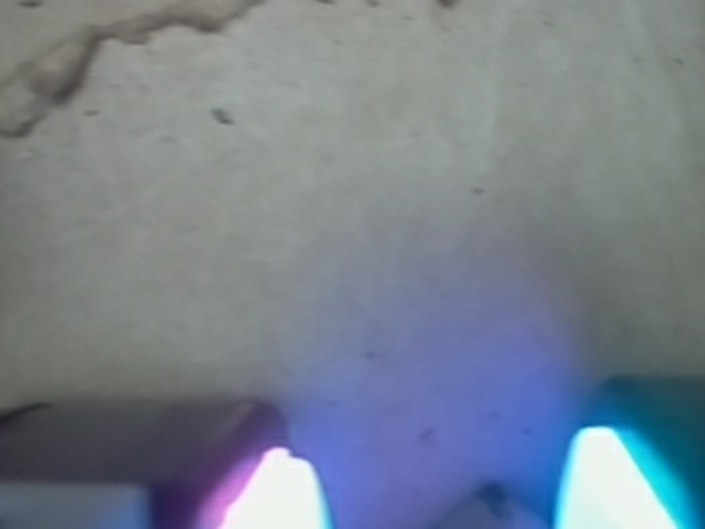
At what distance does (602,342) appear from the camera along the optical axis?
0.066 m

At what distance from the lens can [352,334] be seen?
0.065 metres

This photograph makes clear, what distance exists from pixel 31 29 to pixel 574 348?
0.200ft

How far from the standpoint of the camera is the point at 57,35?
6.3cm

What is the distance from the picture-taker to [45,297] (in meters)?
0.064

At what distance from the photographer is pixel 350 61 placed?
0.209 feet

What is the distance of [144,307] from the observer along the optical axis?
0.210ft

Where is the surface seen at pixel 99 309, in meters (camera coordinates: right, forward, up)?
(-0.023, 0.064, -0.004)

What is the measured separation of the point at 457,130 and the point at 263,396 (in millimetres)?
32

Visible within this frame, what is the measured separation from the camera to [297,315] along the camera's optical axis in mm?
65

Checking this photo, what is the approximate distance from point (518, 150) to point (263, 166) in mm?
25

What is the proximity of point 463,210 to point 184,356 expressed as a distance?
0.098 ft

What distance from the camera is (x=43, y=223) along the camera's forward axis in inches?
2.50

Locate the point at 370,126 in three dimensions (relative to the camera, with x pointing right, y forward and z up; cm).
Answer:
(0.2, 6.4, 1.3)

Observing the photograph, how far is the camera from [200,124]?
6.4 centimetres

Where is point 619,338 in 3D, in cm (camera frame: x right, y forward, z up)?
(2.7, 6.6, -0.8)

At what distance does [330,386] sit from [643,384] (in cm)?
3.0
